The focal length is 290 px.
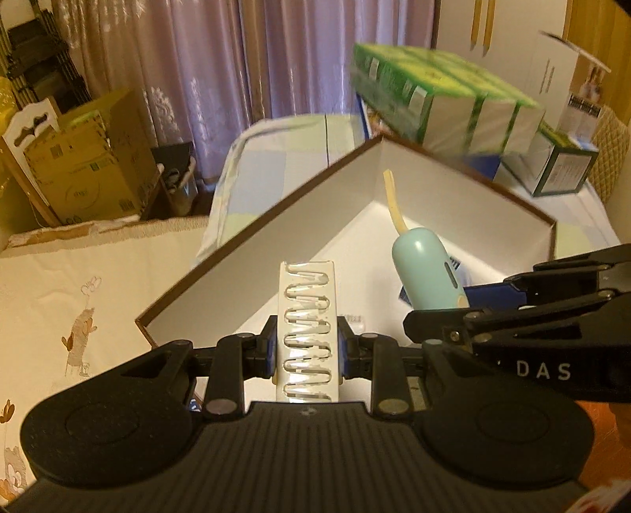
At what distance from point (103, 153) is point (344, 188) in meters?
0.80

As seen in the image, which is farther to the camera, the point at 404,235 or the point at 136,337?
the point at 136,337

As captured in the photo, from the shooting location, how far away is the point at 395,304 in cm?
31.8

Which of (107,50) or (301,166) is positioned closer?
(301,166)

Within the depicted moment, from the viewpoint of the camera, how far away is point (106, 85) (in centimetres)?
110.0

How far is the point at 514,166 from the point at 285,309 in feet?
1.93

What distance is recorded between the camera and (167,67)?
3.642 ft

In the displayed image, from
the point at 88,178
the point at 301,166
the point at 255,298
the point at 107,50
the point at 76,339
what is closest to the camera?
the point at 255,298

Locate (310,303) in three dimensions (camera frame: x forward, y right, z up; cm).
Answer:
(13.4, 0.0, -2.5)

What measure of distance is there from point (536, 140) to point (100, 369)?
1.03 metres

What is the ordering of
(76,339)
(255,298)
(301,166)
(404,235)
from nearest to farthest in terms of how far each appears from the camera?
(404,235)
(255,298)
(301,166)
(76,339)

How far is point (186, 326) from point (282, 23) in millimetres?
1315

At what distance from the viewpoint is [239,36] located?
1.03m

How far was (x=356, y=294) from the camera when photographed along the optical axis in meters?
0.33

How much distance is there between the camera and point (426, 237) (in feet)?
0.52

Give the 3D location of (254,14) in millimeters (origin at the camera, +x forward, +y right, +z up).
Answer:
(915, -230, 983)

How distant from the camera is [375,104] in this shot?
415 millimetres

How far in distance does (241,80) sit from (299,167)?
102.4 centimetres

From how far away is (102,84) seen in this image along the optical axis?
3.580 ft

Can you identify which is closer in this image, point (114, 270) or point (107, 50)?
point (114, 270)

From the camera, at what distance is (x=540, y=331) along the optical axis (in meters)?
0.07

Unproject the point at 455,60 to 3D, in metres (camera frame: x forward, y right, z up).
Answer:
(0.407, 0.270, 0.349)

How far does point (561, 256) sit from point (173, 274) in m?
0.83
